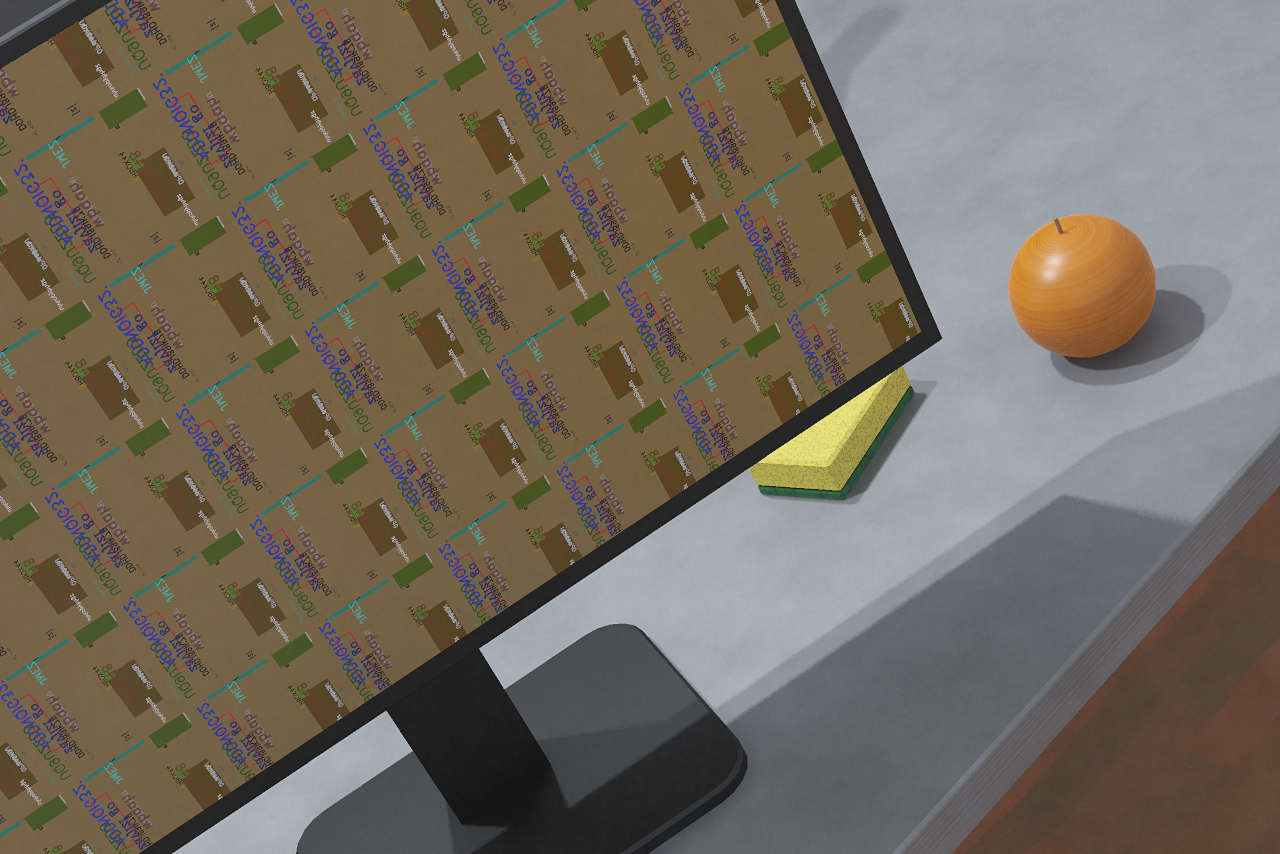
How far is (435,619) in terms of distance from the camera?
1213 mm

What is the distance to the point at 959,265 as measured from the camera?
4.942ft

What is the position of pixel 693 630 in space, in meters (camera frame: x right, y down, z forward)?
(0.029, 0.109, 1.341)

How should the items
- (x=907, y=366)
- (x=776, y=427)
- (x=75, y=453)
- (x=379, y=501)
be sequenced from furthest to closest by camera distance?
(x=907, y=366) > (x=776, y=427) > (x=379, y=501) > (x=75, y=453)

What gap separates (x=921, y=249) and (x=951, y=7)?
0.30m

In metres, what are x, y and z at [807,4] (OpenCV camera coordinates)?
(0.125, -0.315, 1.859)

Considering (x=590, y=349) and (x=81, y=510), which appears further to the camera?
(x=590, y=349)

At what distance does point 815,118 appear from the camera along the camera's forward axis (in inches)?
46.80

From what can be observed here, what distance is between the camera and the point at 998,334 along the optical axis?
1.44m

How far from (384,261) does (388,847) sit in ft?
1.10

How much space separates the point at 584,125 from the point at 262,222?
0.15 m

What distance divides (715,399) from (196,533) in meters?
0.26

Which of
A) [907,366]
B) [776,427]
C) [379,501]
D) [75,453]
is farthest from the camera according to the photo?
[907,366]

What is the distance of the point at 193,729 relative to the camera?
118.2 centimetres

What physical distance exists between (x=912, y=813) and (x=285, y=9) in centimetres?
46.7

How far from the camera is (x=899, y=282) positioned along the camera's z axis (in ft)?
4.09

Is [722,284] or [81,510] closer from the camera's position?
[81,510]

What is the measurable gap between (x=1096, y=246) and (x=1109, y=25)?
1.190 feet

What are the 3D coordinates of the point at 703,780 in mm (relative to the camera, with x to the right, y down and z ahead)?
(31, 174, 1230)

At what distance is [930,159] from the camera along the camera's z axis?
1.61m

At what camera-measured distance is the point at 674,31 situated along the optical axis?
1.14 meters

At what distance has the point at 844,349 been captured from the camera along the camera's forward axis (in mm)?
1248
